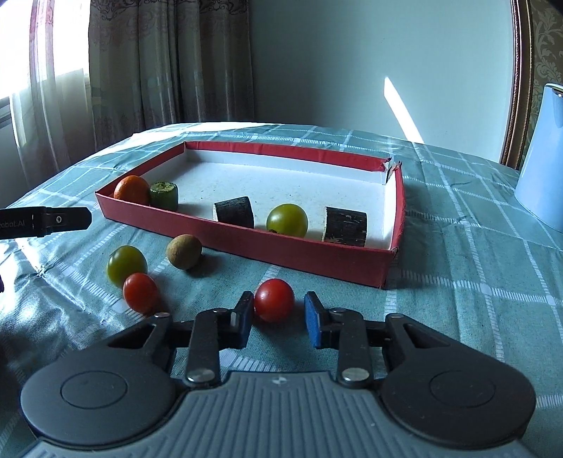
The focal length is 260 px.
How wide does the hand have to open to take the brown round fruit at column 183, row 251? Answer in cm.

Around 2.8 cm

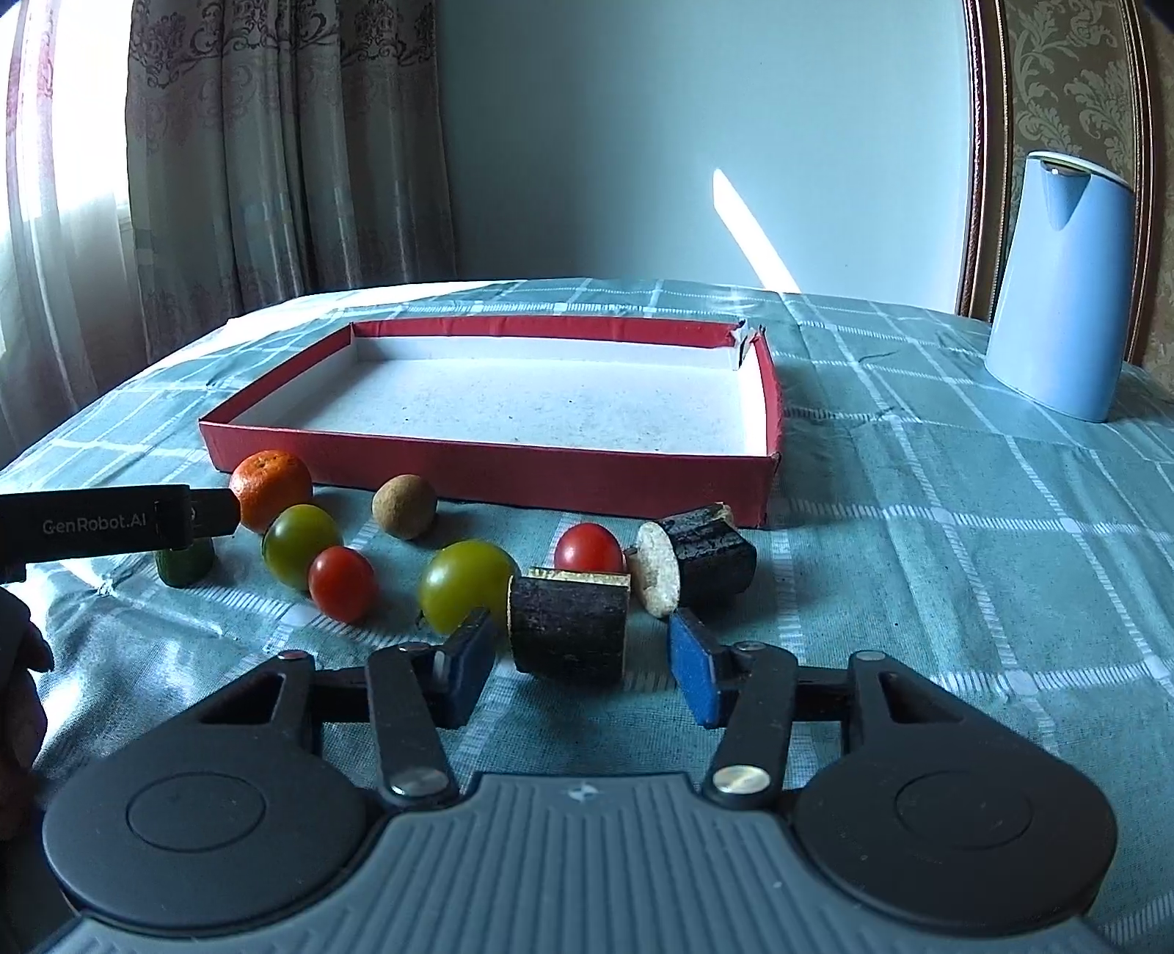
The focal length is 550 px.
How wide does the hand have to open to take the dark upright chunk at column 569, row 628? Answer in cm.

Around 3.3 cm

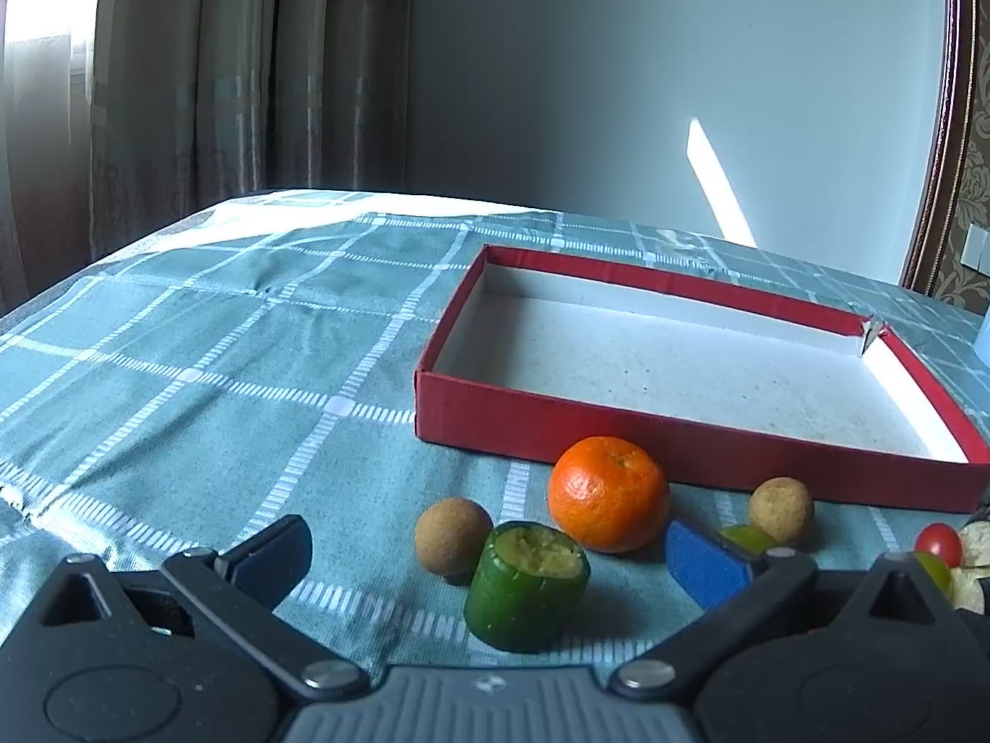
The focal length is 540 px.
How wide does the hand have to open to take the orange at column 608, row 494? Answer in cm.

Around 4.1 cm

